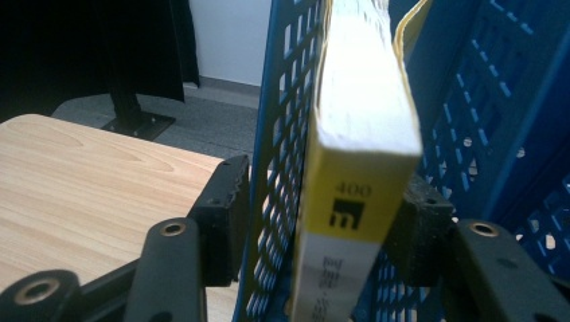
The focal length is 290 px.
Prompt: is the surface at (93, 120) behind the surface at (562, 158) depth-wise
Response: Yes

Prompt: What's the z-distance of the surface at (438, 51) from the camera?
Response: 0.173 m

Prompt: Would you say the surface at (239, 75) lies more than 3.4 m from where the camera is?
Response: No

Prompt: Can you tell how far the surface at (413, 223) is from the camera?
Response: 0.073 m

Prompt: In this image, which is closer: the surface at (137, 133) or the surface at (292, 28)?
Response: The surface at (292, 28)

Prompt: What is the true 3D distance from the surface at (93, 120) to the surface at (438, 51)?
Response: 1.811 m

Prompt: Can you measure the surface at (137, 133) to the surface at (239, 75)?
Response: 0.685 m

